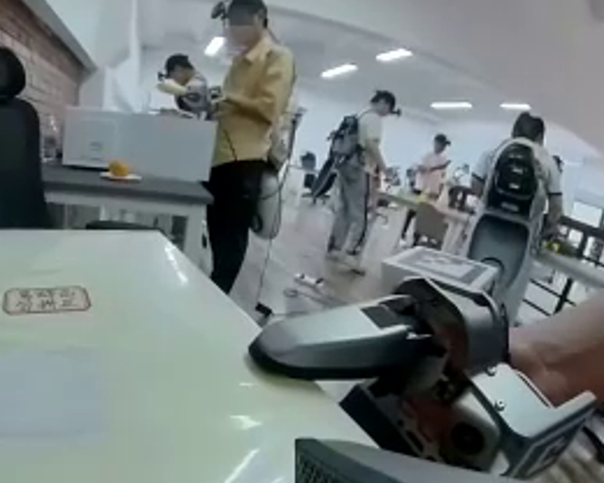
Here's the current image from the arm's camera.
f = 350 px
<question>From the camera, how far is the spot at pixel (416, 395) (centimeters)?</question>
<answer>It's roughly 21.5 centimeters from the lens.</answer>
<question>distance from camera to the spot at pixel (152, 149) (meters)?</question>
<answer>Its depth is about 1.356 meters.</answer>
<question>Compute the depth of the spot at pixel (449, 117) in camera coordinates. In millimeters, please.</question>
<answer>Somewhere near 5397 millimeters.</answer>
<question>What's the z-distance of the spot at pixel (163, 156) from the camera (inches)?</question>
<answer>Roughly 54.4 inches from the viewpoint.</answer>
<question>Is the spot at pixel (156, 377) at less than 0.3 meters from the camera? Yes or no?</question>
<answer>yes</answer>
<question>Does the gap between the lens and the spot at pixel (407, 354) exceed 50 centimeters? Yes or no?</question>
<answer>no</answer>
